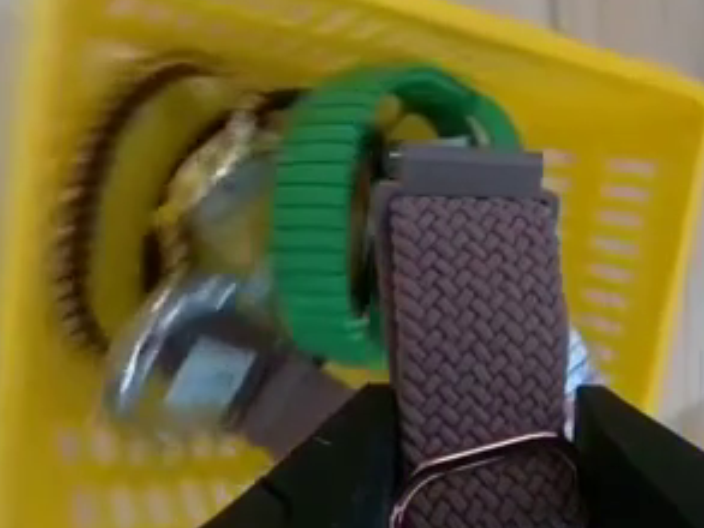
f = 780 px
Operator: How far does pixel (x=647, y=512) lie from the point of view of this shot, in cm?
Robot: 7.3
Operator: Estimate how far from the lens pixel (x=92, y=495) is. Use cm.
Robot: 15.9
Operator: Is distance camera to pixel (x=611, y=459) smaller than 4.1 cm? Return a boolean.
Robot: false
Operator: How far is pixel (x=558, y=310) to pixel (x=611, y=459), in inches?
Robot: 0.9
